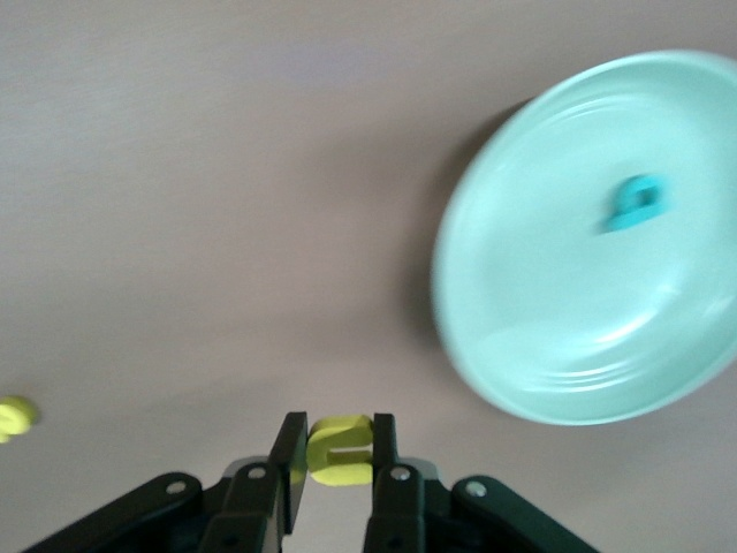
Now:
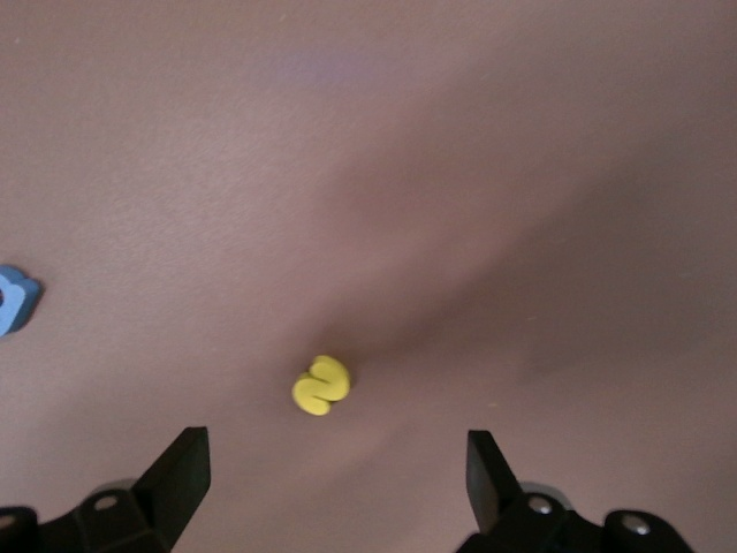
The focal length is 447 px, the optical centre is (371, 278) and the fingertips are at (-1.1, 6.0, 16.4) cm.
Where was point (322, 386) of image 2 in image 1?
[5, 421]
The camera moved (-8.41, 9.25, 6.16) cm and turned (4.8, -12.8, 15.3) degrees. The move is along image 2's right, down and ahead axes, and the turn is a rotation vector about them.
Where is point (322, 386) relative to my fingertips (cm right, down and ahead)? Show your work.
Match in image 1: (5, 421)
Lens distortion: small
Corrected for the turn = (5, 421) rotated by (-4.8, 12.8, -15.3) degrees = (185, 513)
Disparity in x = 185 - 322 = -137 px
Pixels from centre = 185 - 371 = -186 px
Depth = (focal length × move right - pixels from centre × move ahead) / disparity = (447 × (-8.41) - (-186) × 6.16) / (-137) = (-3759.27 - (-1145.76)) / (-137) = -2613.51 / (-137) = 19.1 cm
Right of the camera = (x - centre x) × depth / focal length = (322 - 371) × 19.1 / 447 = -2.1 cm
Down from the camera = (y - centre y) × depth / focal length = (386 - 278) × 19.1 / 447 = 4.6 cm
Offset = (right, down, depth) - fingertips = (-2.1, 4.6, 19.1) - (-1.1, 6.0, 16.4) = (-1.0, -1.4, 2.7) cm
Between the fingers? no
